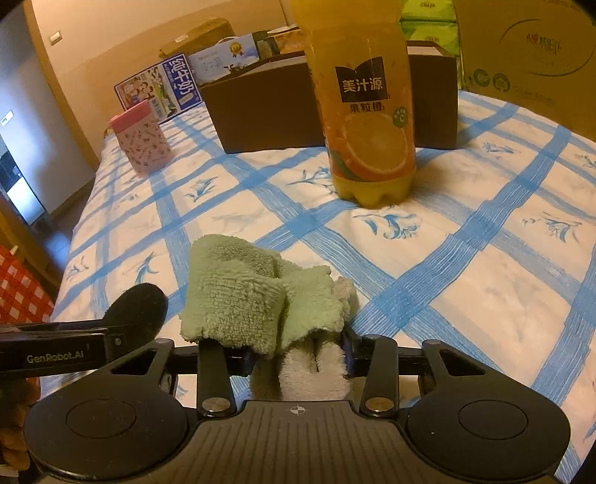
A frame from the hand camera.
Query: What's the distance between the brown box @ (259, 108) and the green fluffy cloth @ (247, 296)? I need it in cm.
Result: About 30.8 cm.
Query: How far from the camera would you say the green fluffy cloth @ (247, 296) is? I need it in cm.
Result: About 11.4 cm.
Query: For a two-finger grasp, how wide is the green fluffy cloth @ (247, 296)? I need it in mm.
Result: Approximately 73 mm.
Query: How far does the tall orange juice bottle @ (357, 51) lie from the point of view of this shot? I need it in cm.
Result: Depth: 15.5 cm.
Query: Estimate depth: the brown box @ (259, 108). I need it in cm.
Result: 33.3 cm, roughly.
